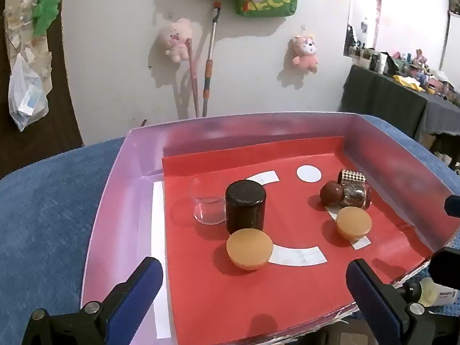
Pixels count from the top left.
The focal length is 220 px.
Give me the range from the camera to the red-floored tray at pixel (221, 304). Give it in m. Approx. 0.155 m
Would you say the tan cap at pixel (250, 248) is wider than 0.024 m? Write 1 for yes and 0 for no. 1
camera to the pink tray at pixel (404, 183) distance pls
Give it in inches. Approx. 9.2 in
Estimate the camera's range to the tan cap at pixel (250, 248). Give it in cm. Approx. 17.7 cm
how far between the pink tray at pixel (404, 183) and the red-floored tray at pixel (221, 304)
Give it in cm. Approx. 24.7 cm
